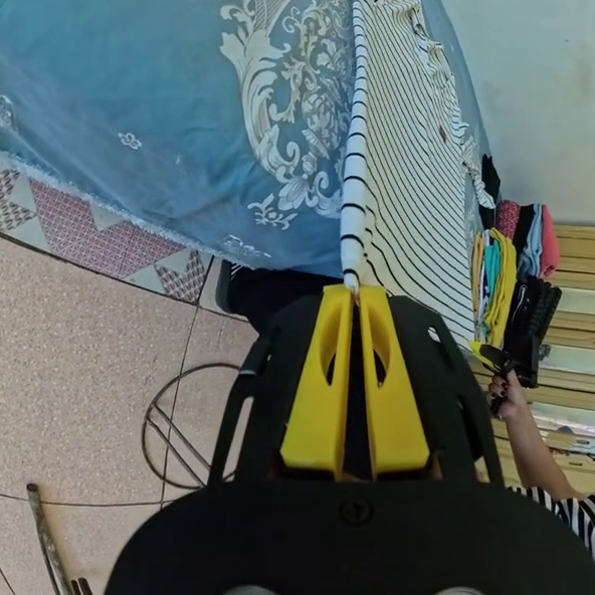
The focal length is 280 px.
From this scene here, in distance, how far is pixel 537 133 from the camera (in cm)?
95.9

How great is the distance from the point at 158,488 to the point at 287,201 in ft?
3.355

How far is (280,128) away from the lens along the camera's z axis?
26.2cm

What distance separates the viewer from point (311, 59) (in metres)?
0.280

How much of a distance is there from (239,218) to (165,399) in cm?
72.0

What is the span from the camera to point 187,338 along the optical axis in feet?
2.809

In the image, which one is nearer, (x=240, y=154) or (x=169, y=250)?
(x=240, y=154)

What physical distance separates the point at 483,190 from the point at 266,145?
1179 millimetres

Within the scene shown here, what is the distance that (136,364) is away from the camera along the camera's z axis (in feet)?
2.443

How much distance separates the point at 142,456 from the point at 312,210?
2.980ft

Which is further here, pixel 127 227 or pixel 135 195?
pixel 127 227

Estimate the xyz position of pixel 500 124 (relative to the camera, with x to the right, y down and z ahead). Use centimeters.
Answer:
(99.1, -91.6, 103.7)

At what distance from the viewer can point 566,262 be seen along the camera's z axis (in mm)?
1399

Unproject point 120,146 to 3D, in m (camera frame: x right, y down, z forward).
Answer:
(-0.173, -0.138, 0.221)

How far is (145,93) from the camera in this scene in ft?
0.592

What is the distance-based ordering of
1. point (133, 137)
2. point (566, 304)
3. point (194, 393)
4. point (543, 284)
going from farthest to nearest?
point (566, 304) → point (543, 284) → point (194, 393) → point (133, 137)

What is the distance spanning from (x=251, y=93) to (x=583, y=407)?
7.585 feet

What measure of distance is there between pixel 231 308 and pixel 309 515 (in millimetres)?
846

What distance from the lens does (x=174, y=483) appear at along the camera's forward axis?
84.4cm

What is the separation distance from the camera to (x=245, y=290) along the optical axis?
77.7 centimetres

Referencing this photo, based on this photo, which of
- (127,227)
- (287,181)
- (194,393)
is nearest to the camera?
(287,181)

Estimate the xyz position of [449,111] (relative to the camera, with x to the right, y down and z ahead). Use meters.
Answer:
(0.420, -0.558, 0.642)

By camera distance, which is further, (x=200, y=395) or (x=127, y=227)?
(x=200, y=395)
